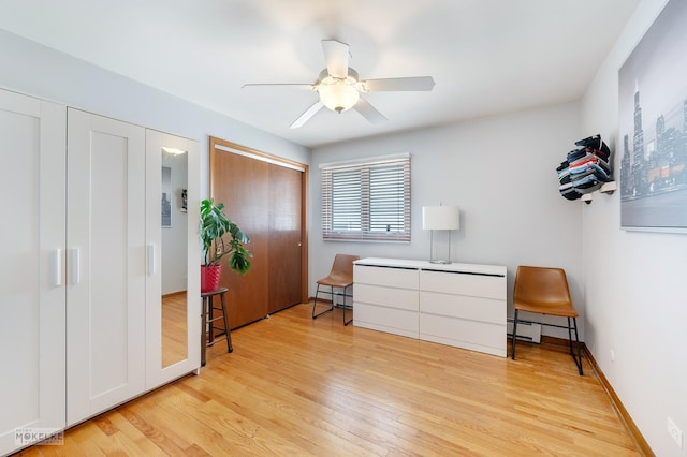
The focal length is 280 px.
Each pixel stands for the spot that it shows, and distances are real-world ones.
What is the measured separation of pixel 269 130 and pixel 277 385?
304 centimetres

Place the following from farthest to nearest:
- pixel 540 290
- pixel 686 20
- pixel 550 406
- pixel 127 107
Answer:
pixel 540 290 > pixel 127 107 > pixel 550 406 > pixel 686 20

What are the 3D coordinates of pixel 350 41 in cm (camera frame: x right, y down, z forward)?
(5, -128, 193)

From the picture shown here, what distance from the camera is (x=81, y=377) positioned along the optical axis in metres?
1.78

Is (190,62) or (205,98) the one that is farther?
(205,98)

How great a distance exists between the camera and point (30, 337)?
62.9 inches

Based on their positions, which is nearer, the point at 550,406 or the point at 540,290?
the point at 550,406

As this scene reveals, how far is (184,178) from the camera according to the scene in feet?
7.52

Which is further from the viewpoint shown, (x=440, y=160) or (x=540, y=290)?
(x=440, y=160)

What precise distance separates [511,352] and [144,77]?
168 inches

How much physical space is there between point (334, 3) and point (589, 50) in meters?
1.90

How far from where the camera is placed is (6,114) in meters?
1.50

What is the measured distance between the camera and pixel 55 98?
2.05 m

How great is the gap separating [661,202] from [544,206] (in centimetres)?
182

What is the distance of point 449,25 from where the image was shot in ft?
5.84

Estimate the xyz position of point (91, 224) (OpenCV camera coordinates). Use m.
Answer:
(-1.62, -0.02, 1.81)

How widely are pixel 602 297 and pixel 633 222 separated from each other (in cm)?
98

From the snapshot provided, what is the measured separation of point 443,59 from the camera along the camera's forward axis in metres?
2.16

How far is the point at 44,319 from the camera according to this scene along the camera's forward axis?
1.64 metres

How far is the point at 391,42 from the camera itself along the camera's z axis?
195 cm

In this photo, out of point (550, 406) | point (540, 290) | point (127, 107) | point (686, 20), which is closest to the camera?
point (686, 20)

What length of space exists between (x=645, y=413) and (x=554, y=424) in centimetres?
46

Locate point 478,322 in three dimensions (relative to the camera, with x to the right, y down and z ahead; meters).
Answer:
(1.37, 0.96, 2.87)
